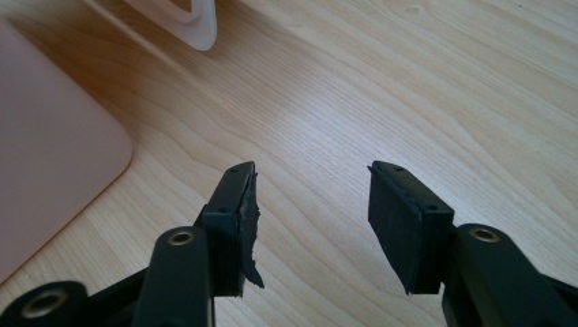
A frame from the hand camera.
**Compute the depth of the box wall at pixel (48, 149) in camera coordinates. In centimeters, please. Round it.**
14 cm

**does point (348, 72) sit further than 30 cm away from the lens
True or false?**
false

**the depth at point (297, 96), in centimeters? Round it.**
20 cm

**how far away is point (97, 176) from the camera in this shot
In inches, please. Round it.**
7 in

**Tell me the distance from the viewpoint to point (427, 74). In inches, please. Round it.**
8 in

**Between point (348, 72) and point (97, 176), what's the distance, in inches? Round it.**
7 in

